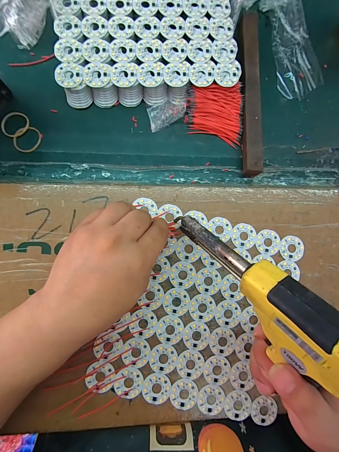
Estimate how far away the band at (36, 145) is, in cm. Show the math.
Edge pixels: (12, 139), (42, 139)
Real size ≈ 3.4 cm
Size in pixels = 42 - 12 = 30 px
Focal length ≈ 220 px
Depth = focal length * real size / size in pixels = 220 * 3.4 / 30 = 24.9 cm
